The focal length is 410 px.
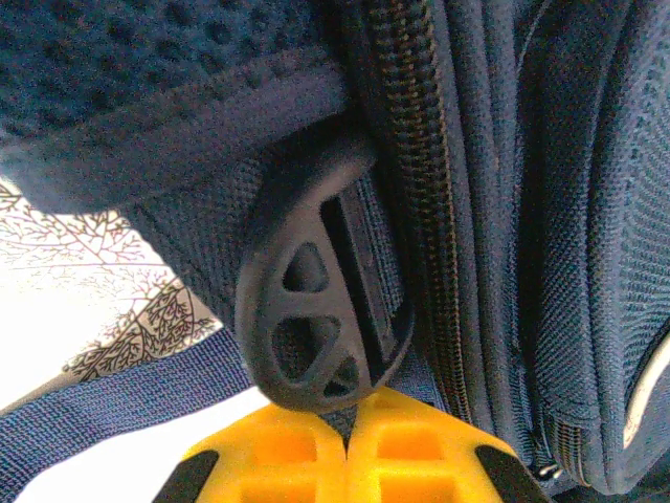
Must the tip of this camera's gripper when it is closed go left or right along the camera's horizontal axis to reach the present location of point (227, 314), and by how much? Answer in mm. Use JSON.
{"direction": "left", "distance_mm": 18}

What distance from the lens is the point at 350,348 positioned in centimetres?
6.8

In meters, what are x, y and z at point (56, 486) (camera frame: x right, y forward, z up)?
(-0.088, 0.126, -0.073)

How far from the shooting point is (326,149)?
0.062 meters

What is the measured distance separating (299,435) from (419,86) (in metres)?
0.061

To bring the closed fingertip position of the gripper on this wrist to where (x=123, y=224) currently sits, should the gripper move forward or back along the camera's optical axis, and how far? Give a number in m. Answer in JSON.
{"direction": "forward", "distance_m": 0.024}

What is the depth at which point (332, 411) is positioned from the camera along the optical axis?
71mm

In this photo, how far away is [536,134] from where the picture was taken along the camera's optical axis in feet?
0.269

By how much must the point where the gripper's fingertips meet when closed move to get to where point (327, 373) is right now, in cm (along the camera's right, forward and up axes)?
(-0.4, -2.8, 1.5)

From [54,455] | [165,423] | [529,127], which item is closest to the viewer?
[529,127]

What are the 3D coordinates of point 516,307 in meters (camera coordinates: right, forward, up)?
(0.042, 0.097, -0.013)

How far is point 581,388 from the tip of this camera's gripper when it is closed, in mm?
57

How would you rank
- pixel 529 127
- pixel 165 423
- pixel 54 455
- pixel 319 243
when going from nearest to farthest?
pixel 319 243, pixel 529 127, pixel 54 455, pixel 165 423

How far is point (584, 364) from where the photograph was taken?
94mm

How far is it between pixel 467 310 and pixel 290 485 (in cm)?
4.8

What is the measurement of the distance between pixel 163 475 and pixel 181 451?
0.033ft

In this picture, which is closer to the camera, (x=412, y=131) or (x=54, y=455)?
(x=412, y=131)

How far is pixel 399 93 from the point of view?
62 millimetres

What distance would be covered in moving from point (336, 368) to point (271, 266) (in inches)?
0.91

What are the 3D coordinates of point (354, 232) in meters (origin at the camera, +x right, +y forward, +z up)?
(0.003, 0.065, 0.003)

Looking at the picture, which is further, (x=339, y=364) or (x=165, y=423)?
(x=165, y=423)

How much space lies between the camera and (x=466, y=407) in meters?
0.100

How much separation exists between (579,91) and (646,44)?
0.038 feet

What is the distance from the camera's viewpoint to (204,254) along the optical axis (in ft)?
0.189

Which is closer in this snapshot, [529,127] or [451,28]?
[451,28]

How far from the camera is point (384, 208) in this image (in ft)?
0.241

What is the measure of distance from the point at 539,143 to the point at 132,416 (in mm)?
138
